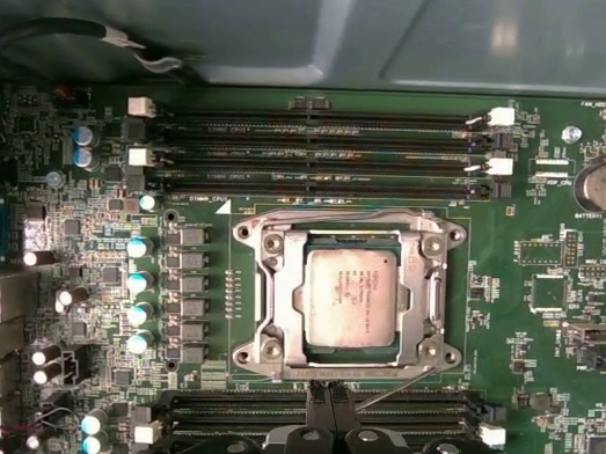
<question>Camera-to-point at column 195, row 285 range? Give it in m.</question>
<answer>0.198 m</answer>
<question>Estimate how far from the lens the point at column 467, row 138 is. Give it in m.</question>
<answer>0.204 m</answer>
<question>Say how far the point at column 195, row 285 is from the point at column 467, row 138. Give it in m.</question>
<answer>0.136 m</answer>
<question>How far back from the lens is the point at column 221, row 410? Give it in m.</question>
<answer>0.202 m</answer>
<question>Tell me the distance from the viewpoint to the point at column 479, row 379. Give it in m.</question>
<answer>0.210 m</answer>
